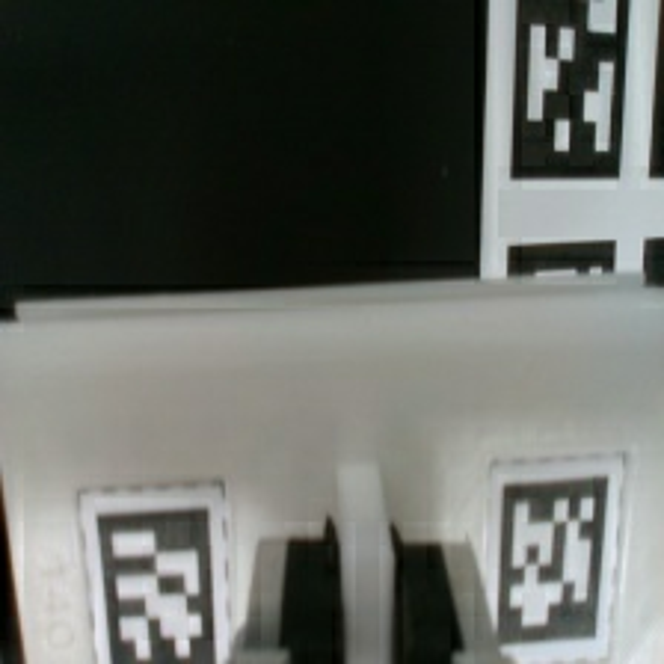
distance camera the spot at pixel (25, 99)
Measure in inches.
5.1 inches, roughly.
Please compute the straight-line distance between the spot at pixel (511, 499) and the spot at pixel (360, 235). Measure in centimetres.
They're about 8.2 centimetres apart.
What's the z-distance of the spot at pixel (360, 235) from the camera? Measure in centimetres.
Close to 15.9 centimetres.
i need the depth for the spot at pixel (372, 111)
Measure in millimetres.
Depth: 156 millimetres.
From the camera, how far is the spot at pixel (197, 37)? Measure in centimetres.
Looks like 14.0 centimetres.
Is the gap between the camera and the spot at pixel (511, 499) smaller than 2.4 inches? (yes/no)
No.
